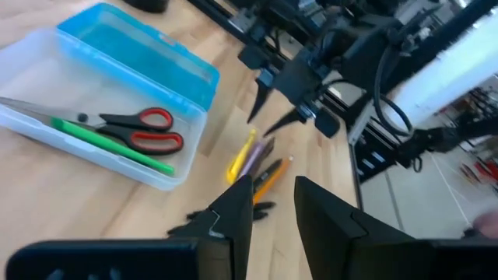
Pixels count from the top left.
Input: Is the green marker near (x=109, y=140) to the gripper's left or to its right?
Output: left
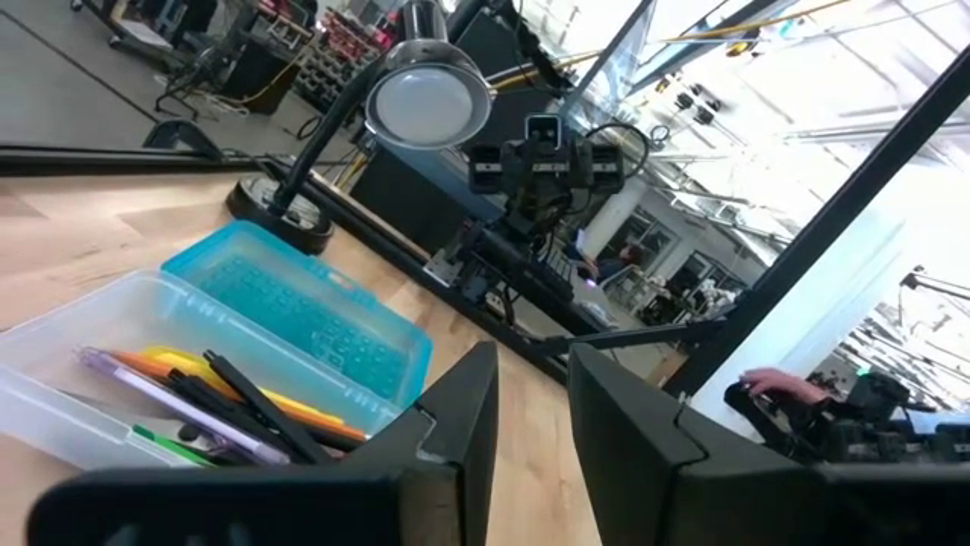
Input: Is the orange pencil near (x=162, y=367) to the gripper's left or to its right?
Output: left
